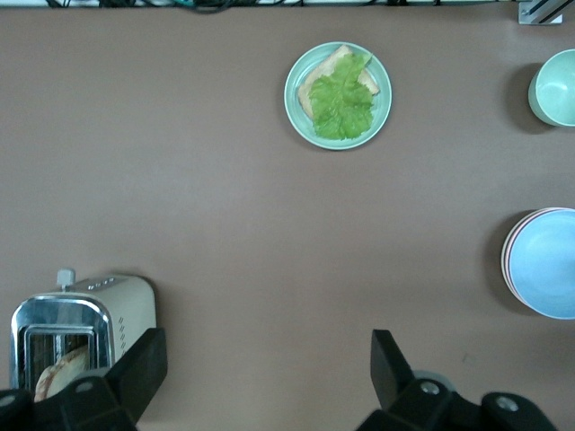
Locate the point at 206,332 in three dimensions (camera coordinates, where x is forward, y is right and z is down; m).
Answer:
(0.682, -0.165, 0.223)

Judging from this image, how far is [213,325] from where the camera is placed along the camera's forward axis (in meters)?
0.682

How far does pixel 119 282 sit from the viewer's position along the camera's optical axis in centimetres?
61.2

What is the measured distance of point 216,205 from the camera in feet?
2.223

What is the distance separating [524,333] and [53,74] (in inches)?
41.49

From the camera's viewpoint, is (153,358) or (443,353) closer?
(153,358)

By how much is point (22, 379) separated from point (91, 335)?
5.10 inches

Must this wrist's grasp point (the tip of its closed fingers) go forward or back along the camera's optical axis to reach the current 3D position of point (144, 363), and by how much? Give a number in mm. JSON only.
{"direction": "back", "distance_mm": 35}

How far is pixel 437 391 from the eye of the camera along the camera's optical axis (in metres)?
0.101

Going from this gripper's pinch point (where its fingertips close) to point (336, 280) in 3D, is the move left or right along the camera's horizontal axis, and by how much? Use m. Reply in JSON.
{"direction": "right", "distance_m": 0.100}

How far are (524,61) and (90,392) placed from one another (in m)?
0.845

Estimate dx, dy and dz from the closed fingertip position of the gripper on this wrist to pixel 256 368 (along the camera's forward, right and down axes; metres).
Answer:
(0.519, -0.056, 0.232)

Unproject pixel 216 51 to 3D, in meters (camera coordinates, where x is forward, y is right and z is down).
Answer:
(0.672, -0.142, -0.326)

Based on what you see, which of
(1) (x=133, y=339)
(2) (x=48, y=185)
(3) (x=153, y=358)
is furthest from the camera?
(2) (x=48, y=185)

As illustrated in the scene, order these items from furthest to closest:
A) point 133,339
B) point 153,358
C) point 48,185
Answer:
point 48,185, point 133,339, point 153,358

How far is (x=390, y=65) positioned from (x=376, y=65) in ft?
0.140

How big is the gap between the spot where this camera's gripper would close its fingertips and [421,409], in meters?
0.084

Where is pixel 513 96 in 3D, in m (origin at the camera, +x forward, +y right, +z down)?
(0.671, 0.434, -0.239)

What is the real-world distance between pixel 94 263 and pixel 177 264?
164mm

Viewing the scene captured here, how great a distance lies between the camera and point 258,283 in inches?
26.74

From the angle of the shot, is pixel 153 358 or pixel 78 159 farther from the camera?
pixel 78 159

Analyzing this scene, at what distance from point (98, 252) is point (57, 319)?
0.635 ft

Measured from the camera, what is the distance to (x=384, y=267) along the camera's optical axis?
678mm

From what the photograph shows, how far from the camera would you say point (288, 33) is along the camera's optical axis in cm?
67.1

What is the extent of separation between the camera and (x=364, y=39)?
670 mm

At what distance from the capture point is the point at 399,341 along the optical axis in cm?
68.0

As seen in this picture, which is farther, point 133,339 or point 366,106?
point 366,106
